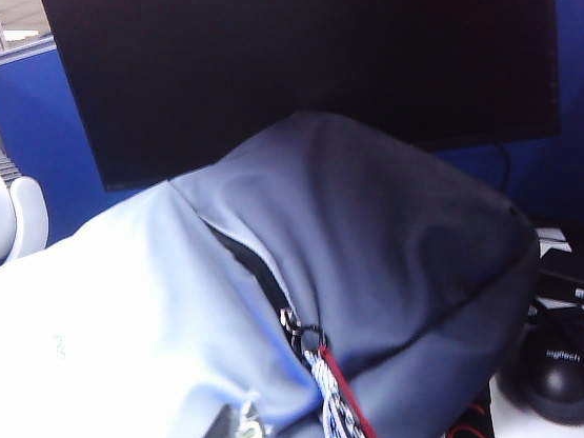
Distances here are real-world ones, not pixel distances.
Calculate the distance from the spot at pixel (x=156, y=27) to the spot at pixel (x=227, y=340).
468 millimetres
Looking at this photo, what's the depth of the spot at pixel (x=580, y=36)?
604 millimetres
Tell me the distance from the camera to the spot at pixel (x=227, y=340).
320 millimetres
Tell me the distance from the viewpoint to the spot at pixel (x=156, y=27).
623 millimetres
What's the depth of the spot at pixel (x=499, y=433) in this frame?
312 millimetres
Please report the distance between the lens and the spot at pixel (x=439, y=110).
548 millimetres
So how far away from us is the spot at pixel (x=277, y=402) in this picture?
294 millimetres
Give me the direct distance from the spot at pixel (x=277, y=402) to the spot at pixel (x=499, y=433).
146 millimetres
